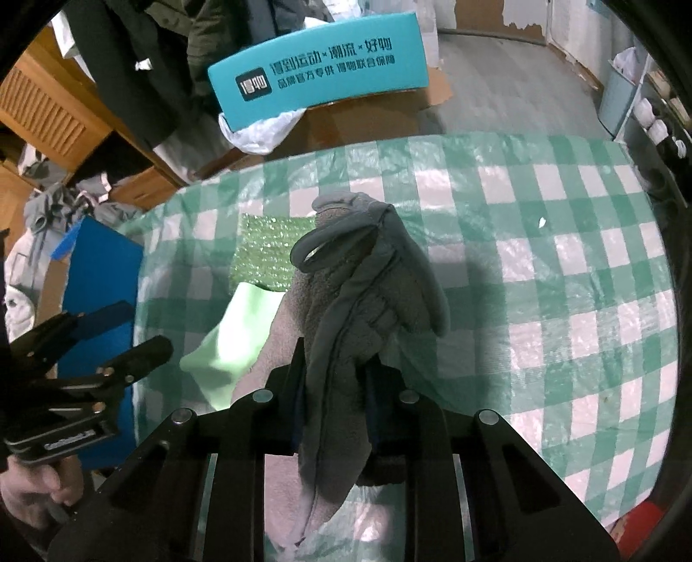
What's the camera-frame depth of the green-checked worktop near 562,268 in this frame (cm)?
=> 16.1 cm
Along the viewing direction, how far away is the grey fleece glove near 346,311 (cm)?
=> 9.7 cm
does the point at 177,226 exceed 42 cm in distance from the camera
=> no
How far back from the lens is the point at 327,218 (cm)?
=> 11.6 cm
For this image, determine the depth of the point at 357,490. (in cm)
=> 15.7 cm
